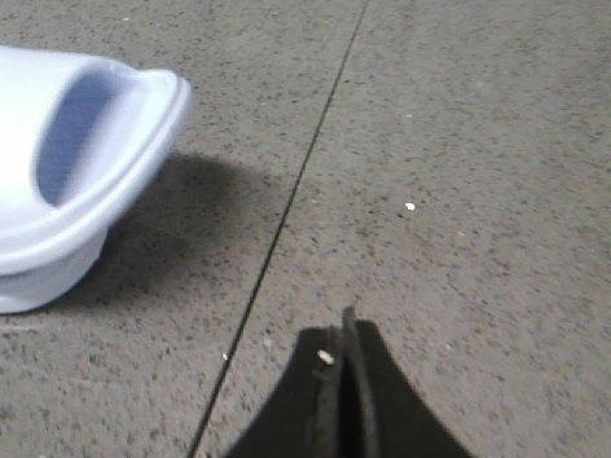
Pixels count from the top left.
I want to know how far the point at (575,335) is from the camera. Answer in millimeters. Format: JSON

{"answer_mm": 304}

Please compute the straight-line distance between the point at (457,17) and the point at (118,82). Answer in millimeters. Format: JSON

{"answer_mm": 279}

How far away from the viewer does the point at (457,17) sit, in millimeters? Format: JSON

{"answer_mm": 458}

What distance is the point at (500,280) from the camera at, in millimeters? Format: JSON

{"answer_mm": 321}

distance from camera to the point at (118,82), in millimeters? Format: JSON

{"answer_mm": 277}

How far does the point at (396,349) lie from the point of view of this shot, in millimeters? Format: JSON

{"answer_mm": 296}

